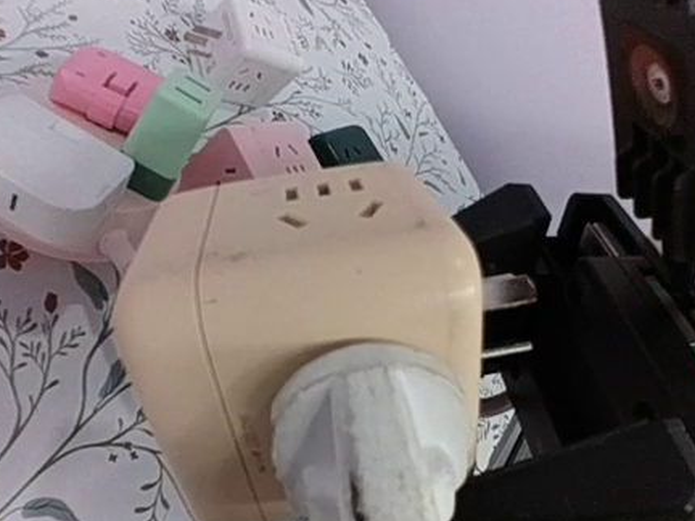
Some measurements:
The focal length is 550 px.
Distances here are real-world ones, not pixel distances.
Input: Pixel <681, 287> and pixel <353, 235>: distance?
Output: 85 mm
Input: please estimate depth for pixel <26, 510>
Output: 177 mm
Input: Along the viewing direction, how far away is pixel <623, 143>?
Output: 100 mm
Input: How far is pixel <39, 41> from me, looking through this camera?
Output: 277 mm
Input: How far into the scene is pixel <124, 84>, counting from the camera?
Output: 240 mm
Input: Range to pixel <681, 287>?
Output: 115 mm
